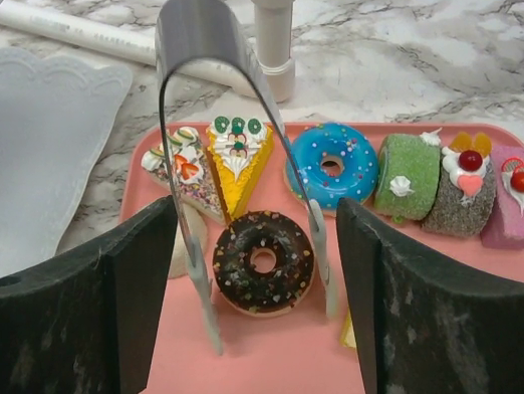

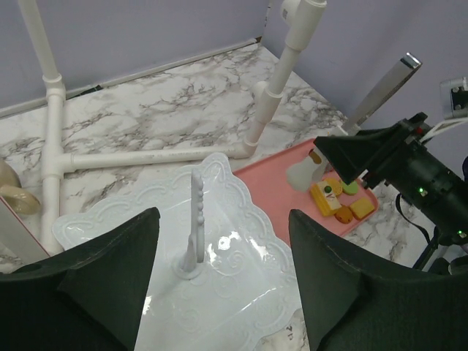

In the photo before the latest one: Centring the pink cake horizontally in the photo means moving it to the left.
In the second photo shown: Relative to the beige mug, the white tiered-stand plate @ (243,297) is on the right in the image.
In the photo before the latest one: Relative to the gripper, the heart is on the right.
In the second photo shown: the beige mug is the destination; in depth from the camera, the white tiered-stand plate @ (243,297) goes farther
